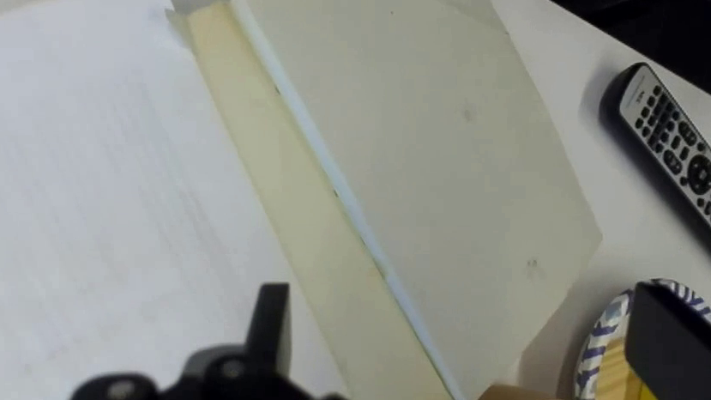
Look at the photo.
Seen from the camera, the white page at (43, 224) lies at a depth of 23.8 cm.
Of the cream strip at (298, 207) and the spot at pixel (487, 362), the one with the larger depth is the spot at pixel (487, 362).
The vector from the cream strip at (298, 207) to the plain cream panel at (437, 157) has a length of 8.4 cm.
Measured from the camera, the plain cream panel at (437, 157) is 33.4 cm away.
The white page at (43, 224) and the spot at pixel (277, 366) sit about 15.7 cm from each other.
The camera depth at the spot at pixel (9, 257) is 23.1 cm.
For the spot at pixel (229, 68) versus the spot at pixel (270, 358), closer to the camera is the spot at pixel (270, 358).
